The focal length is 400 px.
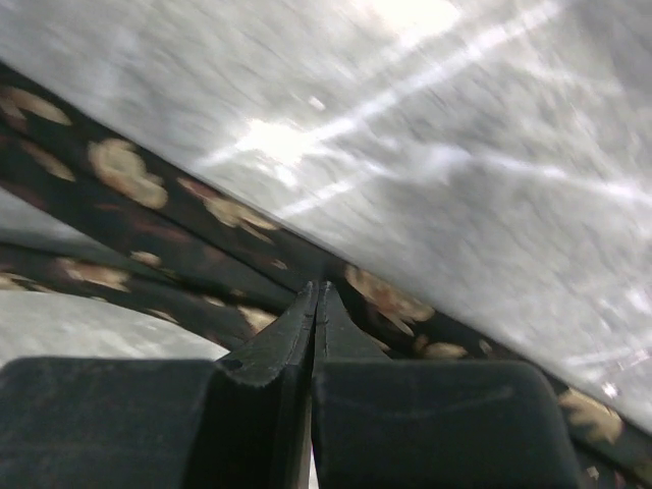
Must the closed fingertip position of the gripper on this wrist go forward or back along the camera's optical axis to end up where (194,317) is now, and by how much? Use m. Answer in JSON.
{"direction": "forward", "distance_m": 0.021}

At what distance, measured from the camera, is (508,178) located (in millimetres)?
138

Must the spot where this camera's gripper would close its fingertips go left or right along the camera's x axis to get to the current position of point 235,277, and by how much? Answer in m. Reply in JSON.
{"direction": "left", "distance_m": 0.035}

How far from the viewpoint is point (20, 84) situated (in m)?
0.149

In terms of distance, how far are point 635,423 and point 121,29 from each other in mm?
255

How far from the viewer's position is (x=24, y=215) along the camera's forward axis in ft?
0.577

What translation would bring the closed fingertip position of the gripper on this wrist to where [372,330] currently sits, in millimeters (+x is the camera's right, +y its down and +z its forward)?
(21, 18, 15)

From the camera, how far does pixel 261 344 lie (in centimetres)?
8.8

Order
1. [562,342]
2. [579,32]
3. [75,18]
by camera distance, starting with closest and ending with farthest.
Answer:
[579,32] < [75,18] < [562,342]

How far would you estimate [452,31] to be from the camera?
4.84 inches

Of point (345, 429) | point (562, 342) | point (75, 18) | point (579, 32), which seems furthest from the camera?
point (562, 342)

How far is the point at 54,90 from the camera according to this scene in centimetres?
15.1

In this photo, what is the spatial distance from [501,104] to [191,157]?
0.112 metres

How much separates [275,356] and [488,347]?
0.110 m

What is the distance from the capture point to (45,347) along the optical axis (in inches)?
8.18

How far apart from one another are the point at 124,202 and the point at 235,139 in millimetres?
53

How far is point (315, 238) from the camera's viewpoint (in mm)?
158

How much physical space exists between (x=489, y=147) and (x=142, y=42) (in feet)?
0.412

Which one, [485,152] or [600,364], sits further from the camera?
[600,364]

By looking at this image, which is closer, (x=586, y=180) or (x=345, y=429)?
(x=345, y=429)

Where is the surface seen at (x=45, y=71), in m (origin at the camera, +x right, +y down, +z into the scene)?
(-0.108, -0.064, 0.148)

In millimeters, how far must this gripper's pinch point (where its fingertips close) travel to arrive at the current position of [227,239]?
43

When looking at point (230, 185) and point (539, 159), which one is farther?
point (230, 185)

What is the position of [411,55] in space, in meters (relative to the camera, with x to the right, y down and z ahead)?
(0.025, -0.060, 0.128)

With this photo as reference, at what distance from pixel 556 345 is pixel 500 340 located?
0.022 meters

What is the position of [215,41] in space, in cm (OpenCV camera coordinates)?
(-4.0, -6.8, 13.5)

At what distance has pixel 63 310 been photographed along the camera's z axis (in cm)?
19.5
